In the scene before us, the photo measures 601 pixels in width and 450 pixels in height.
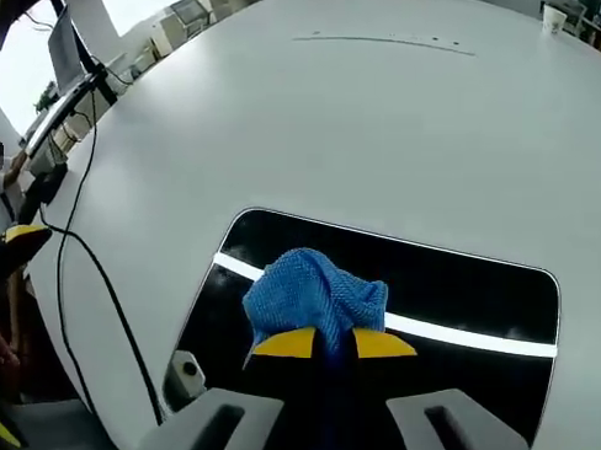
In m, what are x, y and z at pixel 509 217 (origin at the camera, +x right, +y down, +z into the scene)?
(0.143, -0.004, 0.136)

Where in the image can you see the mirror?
(472, 290)

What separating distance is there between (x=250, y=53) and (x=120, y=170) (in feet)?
0.95

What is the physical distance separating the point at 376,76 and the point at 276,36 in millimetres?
284

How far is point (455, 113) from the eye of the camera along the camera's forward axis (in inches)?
7.73

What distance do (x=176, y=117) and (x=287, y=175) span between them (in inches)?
8.86

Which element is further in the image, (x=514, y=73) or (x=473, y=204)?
(x=514, y=73)

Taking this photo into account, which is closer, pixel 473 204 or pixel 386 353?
pixel 386 353

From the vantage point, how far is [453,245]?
0.14m

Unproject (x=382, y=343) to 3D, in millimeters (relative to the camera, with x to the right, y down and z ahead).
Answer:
(31, 46, 89)

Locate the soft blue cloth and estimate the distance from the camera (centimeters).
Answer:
[312,294], 11.4 centimeters

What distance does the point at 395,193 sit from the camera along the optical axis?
0.17 m

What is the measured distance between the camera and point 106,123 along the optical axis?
1.392 feet

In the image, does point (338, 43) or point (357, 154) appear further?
point (338, 43)

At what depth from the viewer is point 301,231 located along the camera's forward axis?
16.7 centimetres

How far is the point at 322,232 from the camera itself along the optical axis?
0.16 meters

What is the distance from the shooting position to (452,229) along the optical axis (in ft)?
0.47

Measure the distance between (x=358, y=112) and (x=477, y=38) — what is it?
1.098 feet

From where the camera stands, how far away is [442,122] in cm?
19.4
